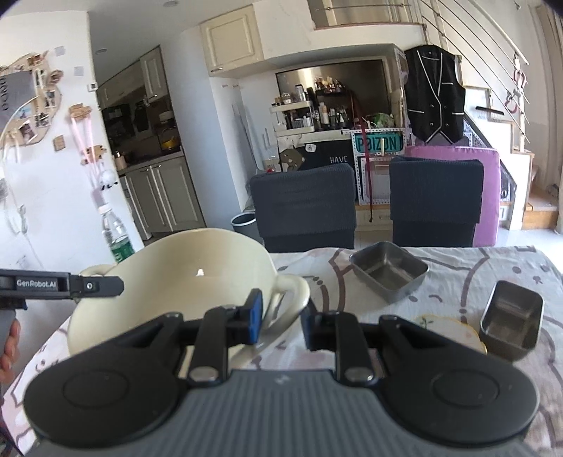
(1) Is the distance from the camera to the small yellow-rimmed plate at (447, 327) smaller than the distance from the camera to point (280, 148)? (yes/no)
Solution: yes
(2) Find the depth of point (226, 370). (in m)
Solution: approx. 0.059 metres
(3) Point (106, 246) and point (413, 129): which one is nearer to the camera?
Solution: point (106, 246)
(4) How far does point (316, 272) lie from the point of view of this shot? (in m)
Solution: approx. 0.537 metres
(5) what depth is point (410, 226) at
(in m)
Solution: approx. 0.975 metres
(6) I need to know: is point (232, 287) over 0.1 metres from the camera? (yes/no)
Solution: yes
